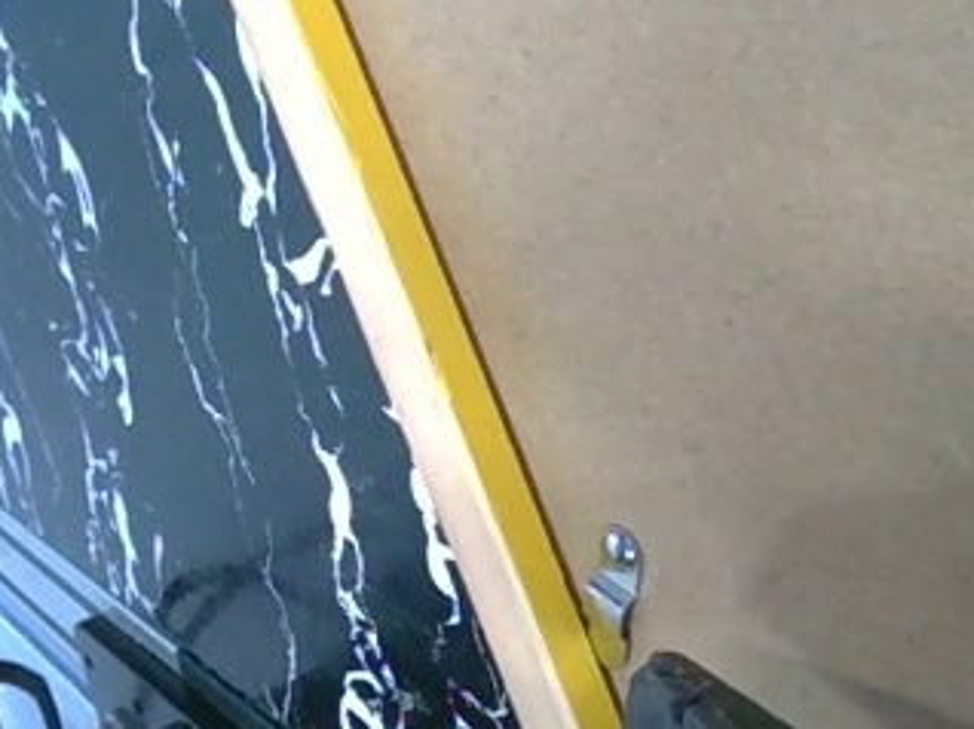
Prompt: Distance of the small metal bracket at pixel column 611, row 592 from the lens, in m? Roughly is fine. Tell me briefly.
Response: 0.18 meters from the camera.

